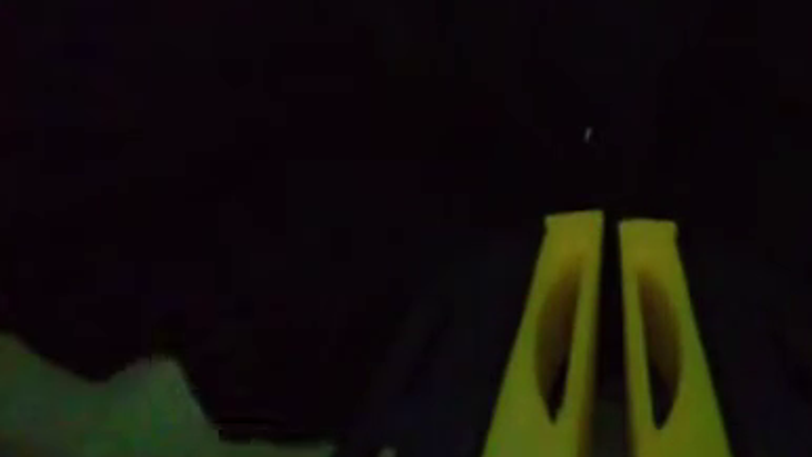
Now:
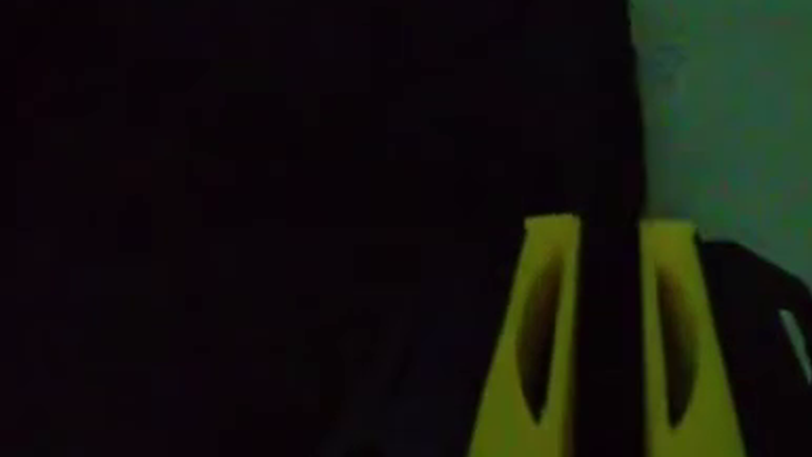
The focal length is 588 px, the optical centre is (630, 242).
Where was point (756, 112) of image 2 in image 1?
out of view
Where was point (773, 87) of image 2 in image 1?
out of view
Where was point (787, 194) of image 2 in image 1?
out of view
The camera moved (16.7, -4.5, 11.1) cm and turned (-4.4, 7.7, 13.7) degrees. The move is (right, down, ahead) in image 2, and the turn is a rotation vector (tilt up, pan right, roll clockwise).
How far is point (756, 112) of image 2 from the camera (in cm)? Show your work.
Same point in image 1: out of view, so can't triangulate
Depth ≈ 33.8 cm
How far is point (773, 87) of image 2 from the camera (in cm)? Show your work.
Same point in image 1: out of view, so can't triangulate
Depth ≈ 34.6 cm
